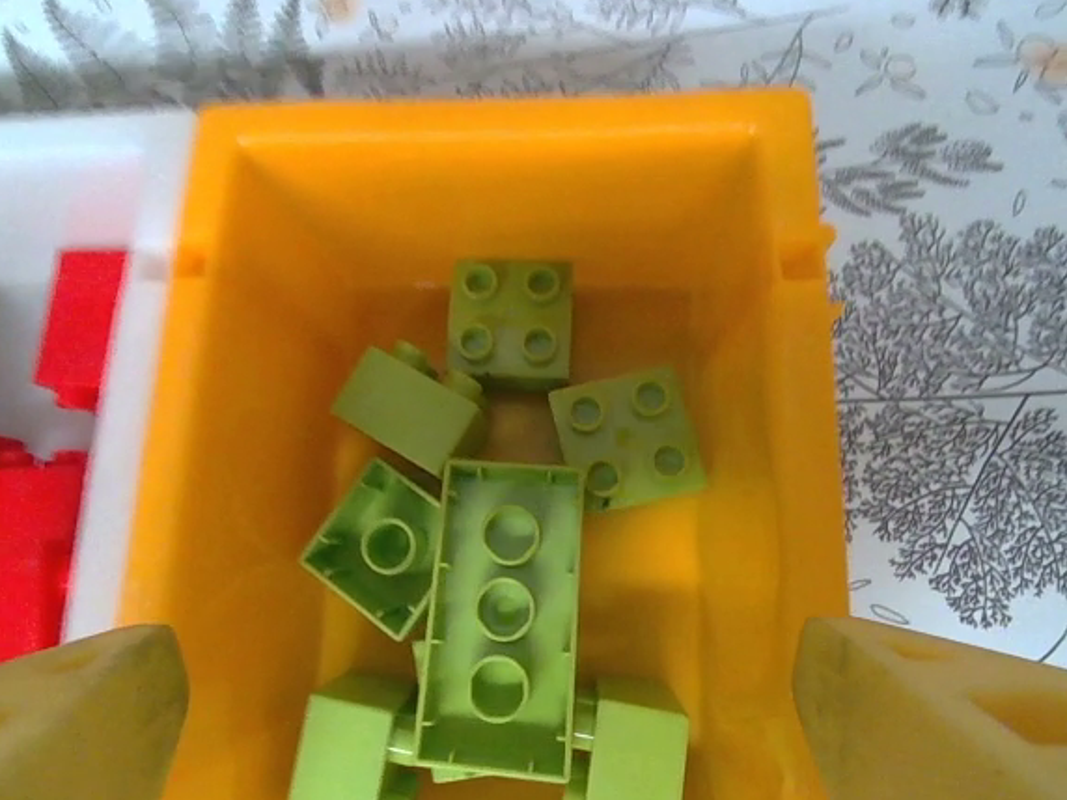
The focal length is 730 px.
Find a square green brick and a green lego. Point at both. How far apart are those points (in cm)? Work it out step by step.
Square green brick: pixel (370, 551), depth: about 16.8 cm
Green lego: pixel (627, 433), depth: about 17.4 cm
Offset in the image plane: about 6.6 cm
Depth offset = 17.4 - 16.8 = 0.6 cm
Straight-line distance = sqrt(offset in the image plane^2 + depth offset^2) = sqrt(6.6^2 + 0.6^2) = 6.6 cm
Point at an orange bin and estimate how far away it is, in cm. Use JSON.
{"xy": [332, 215], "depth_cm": 17.2}
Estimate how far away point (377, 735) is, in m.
0.15
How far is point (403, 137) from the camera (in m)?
0.14
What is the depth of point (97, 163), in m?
0.15
